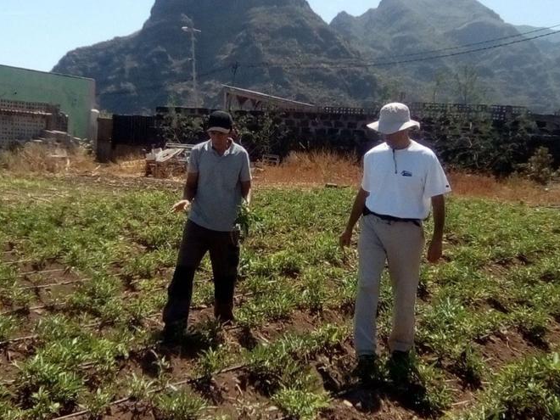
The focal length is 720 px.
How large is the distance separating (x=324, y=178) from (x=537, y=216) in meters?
6.32

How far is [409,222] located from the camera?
4.92 m

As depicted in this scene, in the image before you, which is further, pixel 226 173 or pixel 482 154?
pixel 482 154

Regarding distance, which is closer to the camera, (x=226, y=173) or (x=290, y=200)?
(x=226, y=173)

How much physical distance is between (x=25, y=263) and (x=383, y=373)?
3.74 meters

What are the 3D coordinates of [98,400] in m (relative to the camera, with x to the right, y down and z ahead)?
(-1.02, 1.07, 4.00)

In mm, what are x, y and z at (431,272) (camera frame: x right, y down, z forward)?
(1629, 676, 7750)

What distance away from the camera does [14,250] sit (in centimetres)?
724

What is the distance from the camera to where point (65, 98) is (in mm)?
28560

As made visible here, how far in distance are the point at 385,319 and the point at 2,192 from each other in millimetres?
8021

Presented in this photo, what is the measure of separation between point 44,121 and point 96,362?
17.5 metres

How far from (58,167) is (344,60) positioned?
197ft

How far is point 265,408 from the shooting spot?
4292 mm

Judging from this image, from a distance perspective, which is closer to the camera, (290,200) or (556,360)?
(556,360)

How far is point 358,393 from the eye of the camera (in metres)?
4.69

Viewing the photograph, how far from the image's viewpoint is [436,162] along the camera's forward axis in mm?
4907

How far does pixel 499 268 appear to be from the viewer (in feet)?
28.0

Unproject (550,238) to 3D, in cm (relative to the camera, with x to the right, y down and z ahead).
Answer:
(383, 40, 1025)

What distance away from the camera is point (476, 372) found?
17.3 feet

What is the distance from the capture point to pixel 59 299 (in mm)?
5801

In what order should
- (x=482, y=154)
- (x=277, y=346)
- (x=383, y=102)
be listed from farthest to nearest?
(x=383, y=102) → (x=482, y=154) → (x=277, y=346)

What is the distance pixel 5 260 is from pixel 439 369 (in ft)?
13.8

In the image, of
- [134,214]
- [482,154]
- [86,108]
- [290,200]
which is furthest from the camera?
[86,108]
